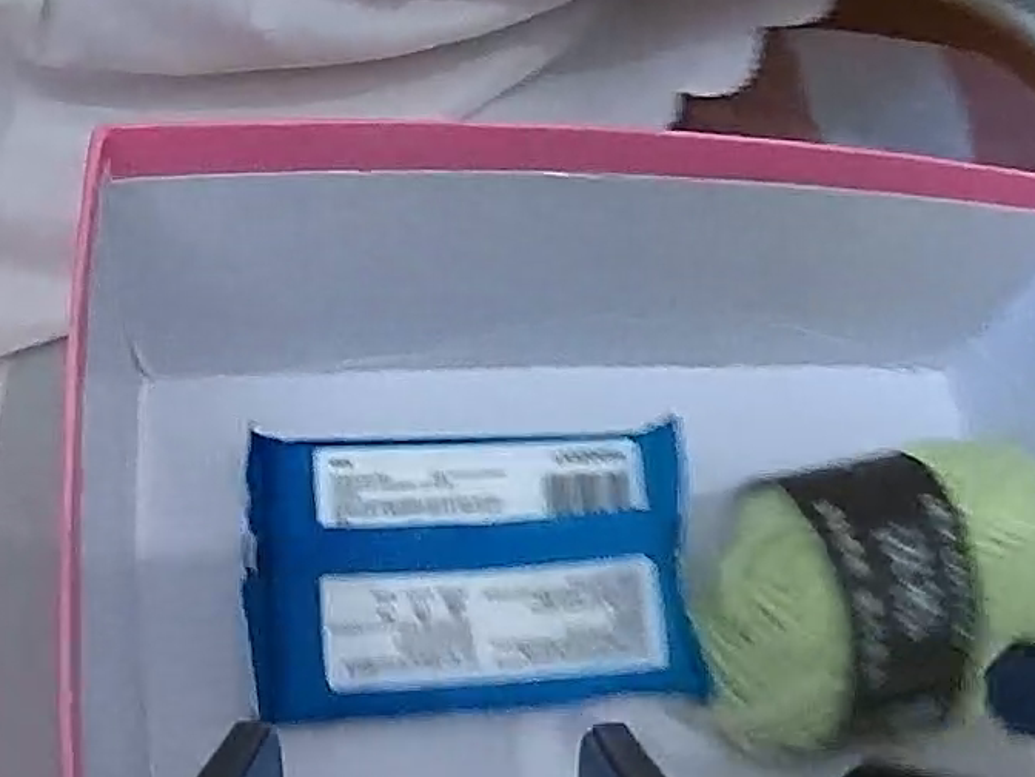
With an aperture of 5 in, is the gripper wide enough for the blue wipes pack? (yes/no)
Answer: yes
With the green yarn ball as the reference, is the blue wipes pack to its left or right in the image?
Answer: left
